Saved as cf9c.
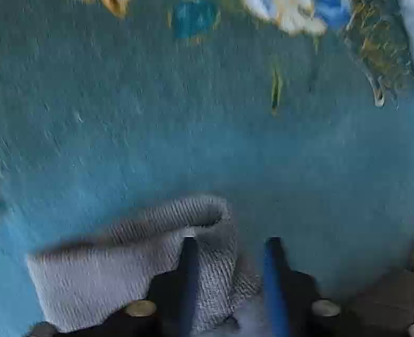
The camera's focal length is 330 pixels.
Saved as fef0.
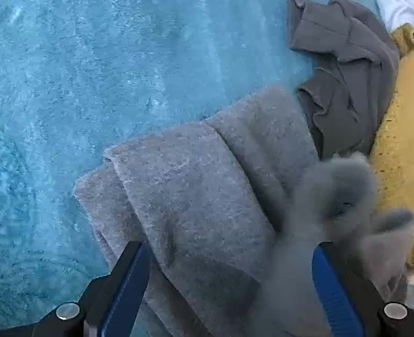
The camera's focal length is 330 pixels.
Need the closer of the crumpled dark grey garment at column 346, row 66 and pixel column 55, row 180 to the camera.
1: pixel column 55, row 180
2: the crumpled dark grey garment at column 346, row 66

1

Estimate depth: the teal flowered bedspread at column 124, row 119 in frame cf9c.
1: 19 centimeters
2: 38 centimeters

1

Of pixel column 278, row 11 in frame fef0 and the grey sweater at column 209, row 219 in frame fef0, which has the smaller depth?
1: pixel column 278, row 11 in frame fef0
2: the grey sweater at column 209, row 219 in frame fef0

2

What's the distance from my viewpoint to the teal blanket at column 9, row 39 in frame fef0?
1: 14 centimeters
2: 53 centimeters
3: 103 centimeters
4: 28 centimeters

1

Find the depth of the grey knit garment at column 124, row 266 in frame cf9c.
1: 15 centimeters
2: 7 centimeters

1

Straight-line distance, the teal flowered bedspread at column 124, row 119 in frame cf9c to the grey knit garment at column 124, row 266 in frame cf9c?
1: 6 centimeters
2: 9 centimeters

2

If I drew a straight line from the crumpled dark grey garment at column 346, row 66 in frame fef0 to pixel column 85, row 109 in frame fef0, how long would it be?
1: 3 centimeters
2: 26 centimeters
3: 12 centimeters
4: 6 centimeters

2

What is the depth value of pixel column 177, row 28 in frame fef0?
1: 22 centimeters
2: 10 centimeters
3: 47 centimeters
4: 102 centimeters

1

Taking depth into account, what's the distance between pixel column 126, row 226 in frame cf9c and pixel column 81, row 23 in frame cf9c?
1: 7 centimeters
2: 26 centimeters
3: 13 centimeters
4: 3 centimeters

3

